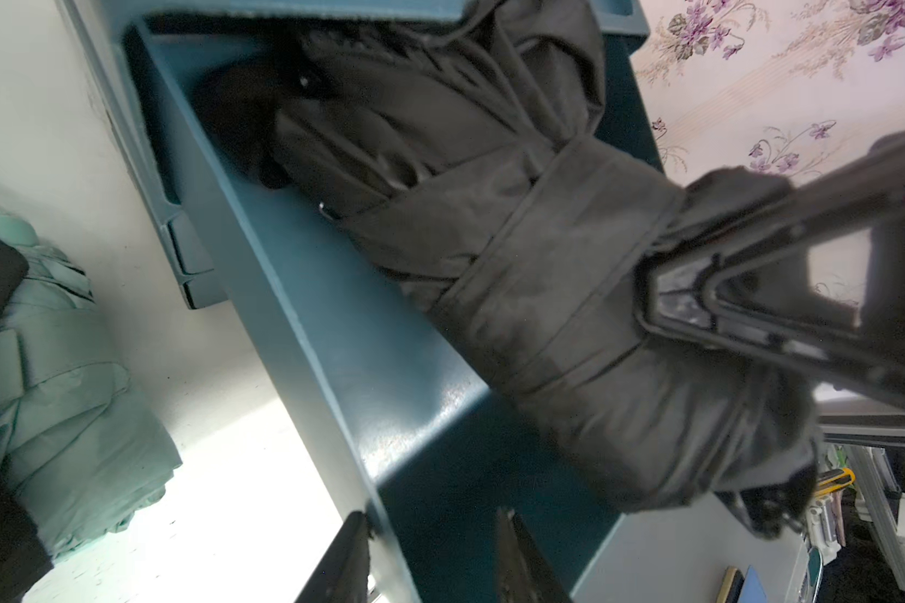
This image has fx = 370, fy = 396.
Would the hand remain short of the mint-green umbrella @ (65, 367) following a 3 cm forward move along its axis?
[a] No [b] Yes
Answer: b
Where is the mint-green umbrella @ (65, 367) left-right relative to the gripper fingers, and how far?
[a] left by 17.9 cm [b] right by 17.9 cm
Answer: a
